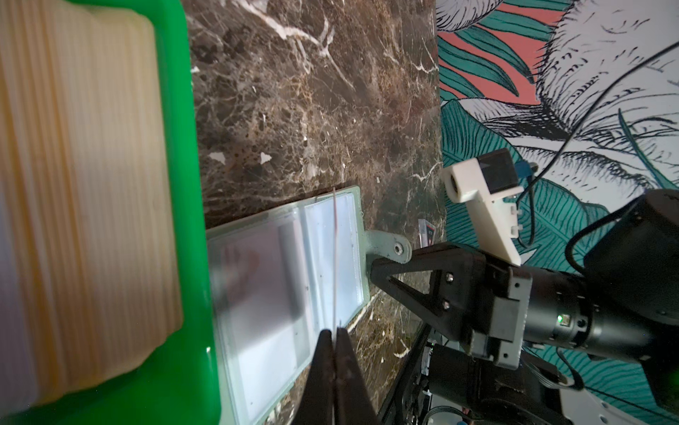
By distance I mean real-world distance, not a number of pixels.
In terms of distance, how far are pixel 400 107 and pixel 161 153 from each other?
0.303 m

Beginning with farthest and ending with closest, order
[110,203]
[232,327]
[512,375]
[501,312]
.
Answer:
[512,375], [501,312], [232,327], [110,203]

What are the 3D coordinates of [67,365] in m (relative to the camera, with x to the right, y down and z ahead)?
(-0.061, 0.034, 0.054)

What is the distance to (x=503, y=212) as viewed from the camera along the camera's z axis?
19.5cm

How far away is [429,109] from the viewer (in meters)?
0.430

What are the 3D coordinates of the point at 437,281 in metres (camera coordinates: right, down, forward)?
(0.092, 0.063, 0.208)

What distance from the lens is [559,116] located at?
1.488 feet

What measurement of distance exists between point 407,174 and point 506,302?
0.669ft

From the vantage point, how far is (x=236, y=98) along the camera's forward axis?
126 mm

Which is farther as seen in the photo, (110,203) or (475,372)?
(475,372)

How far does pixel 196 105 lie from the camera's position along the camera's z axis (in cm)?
11.0

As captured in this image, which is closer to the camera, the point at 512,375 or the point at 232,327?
the point at 232,327

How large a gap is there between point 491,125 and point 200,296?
0.618 m

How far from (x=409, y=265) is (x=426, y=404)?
11.38 inches

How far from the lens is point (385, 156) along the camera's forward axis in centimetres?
27.7

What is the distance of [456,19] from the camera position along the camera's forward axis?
52.6 centimetres

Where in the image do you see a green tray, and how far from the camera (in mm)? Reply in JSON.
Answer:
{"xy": [179, 111], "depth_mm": 70}

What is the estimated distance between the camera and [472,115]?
535 millimetres
